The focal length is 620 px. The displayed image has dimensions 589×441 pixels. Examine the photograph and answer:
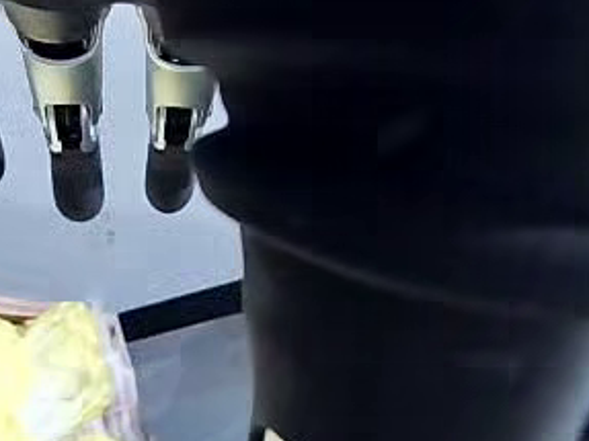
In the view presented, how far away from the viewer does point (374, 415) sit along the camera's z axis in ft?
0.22

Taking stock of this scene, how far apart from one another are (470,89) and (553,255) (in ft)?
0.05

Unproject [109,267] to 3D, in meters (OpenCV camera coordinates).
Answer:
(-0.218, 0.055, 0.706)

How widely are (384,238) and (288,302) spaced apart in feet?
0.05

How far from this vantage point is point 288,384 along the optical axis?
0.07m

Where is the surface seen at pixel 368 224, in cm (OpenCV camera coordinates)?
(0.6, 0.1, 5.7)

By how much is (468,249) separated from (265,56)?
26 mm

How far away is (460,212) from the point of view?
0.06 m

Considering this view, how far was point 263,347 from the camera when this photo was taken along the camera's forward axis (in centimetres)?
7.4

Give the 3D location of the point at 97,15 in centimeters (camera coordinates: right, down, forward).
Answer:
(-4.2, -4.3, 13.1)

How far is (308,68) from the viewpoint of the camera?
5.9 centimetres

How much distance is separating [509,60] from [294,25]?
0.02m

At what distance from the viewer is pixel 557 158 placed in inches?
2.23

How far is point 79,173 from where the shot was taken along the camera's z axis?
0.18 meters

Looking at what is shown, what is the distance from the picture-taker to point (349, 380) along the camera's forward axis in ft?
0.21

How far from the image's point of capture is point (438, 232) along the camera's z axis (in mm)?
55
